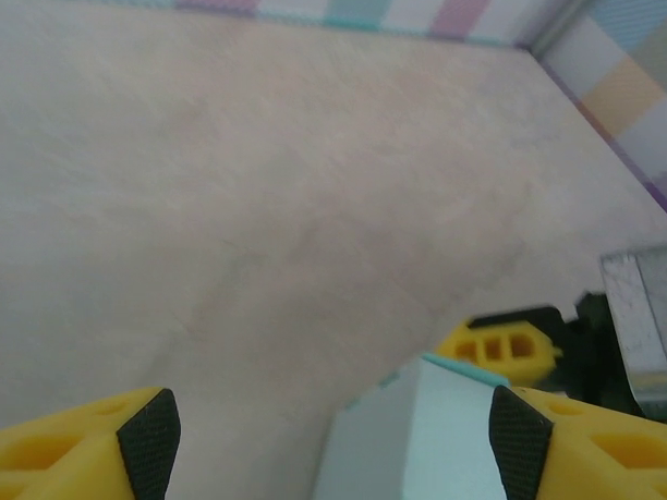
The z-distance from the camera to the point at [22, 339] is 8.2 inches.
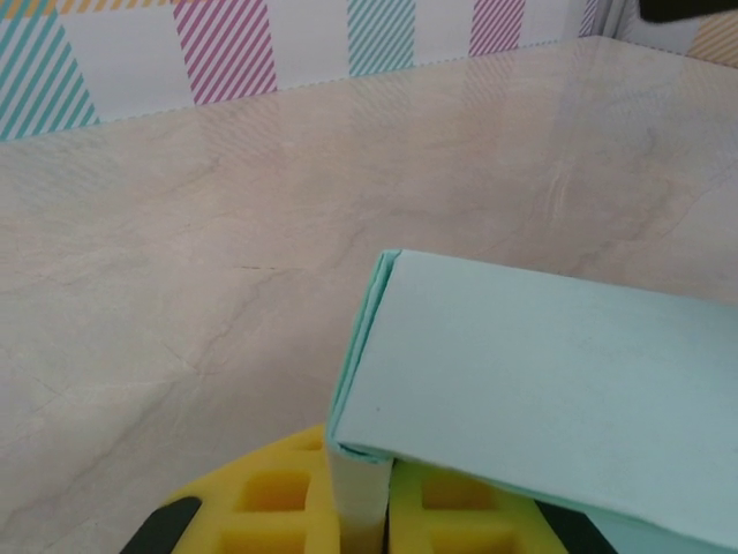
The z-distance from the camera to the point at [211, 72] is 17.2 inches.
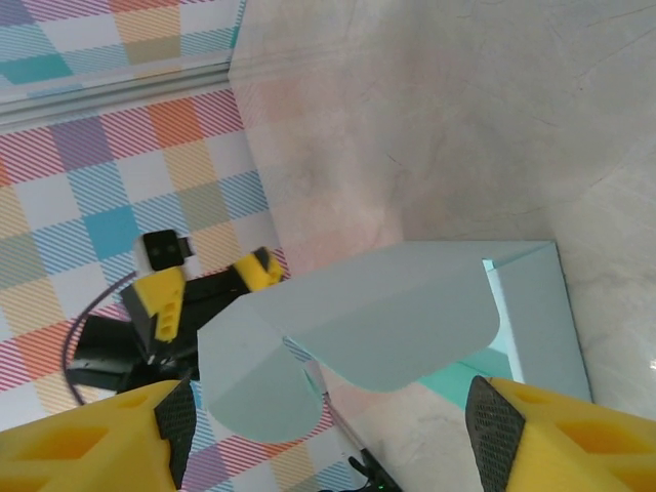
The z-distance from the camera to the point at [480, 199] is 9.4 inches.
